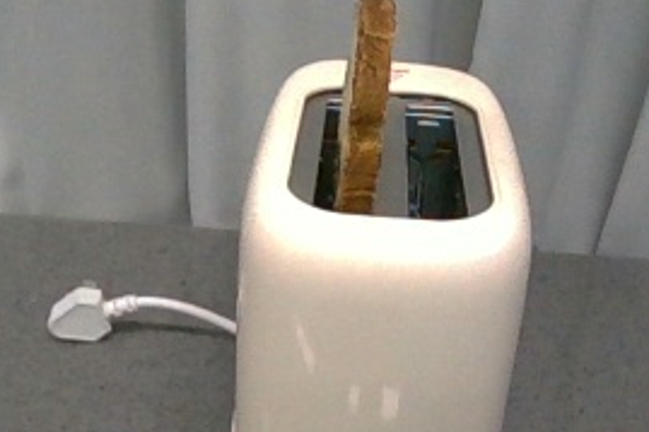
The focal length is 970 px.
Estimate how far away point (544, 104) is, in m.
0.659
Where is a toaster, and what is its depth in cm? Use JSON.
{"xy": [377, 322], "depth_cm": 40.8}
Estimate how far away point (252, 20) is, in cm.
64.7
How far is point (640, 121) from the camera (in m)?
0.652
